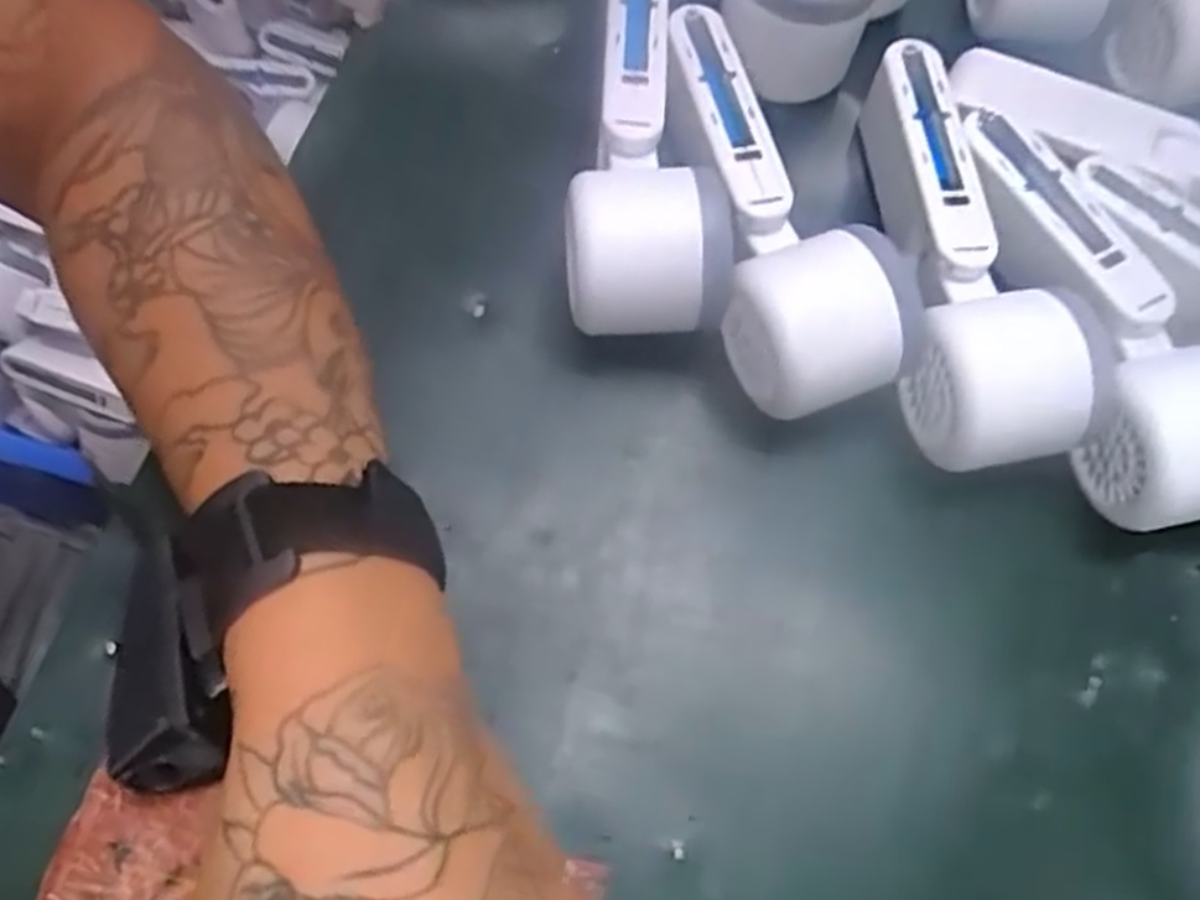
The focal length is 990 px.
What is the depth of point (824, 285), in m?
0.348
